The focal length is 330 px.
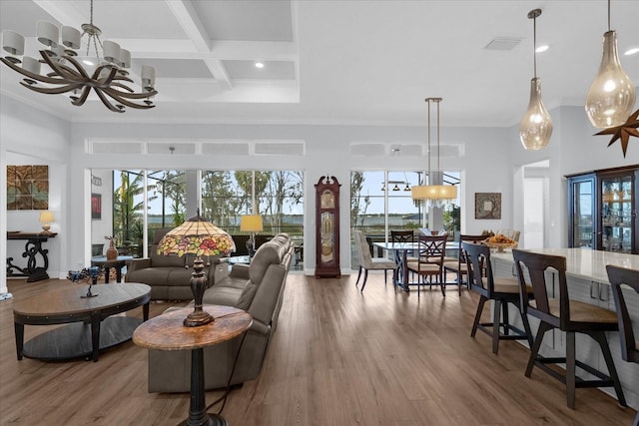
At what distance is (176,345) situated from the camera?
5.34ft

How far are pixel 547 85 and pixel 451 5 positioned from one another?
304cm

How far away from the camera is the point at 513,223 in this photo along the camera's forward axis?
23.7 feet

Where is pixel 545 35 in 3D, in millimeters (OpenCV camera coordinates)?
(2498, -1963, 3693)

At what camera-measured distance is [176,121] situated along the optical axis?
6.92 metres

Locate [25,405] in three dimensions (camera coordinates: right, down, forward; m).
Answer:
(-1.99, 1.30, 2.26)

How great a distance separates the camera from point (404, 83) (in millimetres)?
5035

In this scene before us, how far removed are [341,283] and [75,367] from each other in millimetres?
4173

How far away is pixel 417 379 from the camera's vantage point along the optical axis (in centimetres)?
260

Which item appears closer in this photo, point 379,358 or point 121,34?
point 379,358

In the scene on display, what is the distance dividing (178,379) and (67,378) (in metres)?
1.02

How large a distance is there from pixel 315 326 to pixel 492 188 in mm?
5474

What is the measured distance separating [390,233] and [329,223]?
4.35ft

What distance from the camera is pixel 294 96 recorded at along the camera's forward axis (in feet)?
19.4

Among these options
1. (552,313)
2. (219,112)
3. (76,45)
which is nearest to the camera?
(552,313)

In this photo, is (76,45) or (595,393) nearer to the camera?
(595,393)

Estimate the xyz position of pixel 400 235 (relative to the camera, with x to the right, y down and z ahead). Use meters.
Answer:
(1.65, 0.46, 6.77)

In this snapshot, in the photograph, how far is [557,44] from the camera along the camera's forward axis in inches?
153

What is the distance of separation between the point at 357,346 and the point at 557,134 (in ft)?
17.4

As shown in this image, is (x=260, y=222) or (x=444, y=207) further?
(x=444, y=207)

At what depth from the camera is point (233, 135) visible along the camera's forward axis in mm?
6977

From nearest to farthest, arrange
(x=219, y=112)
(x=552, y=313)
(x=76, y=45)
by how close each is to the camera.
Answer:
(x=552, y=313) < (x=76, y=45) < (x=219, y=112)

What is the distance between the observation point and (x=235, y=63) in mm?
5141
